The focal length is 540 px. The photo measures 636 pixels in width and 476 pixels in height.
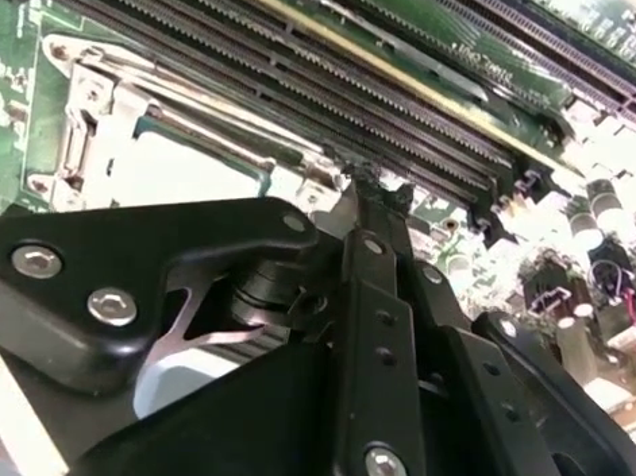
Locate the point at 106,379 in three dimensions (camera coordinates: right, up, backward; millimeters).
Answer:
(-28, -19, -71)

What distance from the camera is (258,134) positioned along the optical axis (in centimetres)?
15.7

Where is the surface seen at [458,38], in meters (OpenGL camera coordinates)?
(0.035, 0.049, -0.132)

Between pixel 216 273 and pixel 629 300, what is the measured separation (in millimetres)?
125

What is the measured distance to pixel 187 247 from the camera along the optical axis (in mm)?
92

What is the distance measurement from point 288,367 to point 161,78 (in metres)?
0.100

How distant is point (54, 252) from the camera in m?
0.078

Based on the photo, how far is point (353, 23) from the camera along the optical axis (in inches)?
4.55

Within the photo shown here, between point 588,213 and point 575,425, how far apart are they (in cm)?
8.6

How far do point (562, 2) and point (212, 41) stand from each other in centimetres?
8.5

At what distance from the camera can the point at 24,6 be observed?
0.142 metres

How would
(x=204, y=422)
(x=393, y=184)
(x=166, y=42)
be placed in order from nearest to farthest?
(x=204, y=422) → (x=166, y=42) → (x=393, y=184)

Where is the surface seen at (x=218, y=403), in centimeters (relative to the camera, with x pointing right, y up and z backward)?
(-1.3, -2.2, -7.0)

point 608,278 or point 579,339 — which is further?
point 579,339

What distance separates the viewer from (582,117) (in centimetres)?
14.0

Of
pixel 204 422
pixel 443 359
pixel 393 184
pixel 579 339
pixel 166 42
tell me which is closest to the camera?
pixel 204 422

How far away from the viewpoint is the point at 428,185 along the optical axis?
6.21 inches

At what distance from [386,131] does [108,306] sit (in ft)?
0.326

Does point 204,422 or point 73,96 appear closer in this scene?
point 204,422

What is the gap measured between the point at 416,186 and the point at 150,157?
8.1 centimetres

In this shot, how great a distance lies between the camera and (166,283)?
84 millimetres

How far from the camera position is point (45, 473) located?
64mm

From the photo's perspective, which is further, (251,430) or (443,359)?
(443,359)
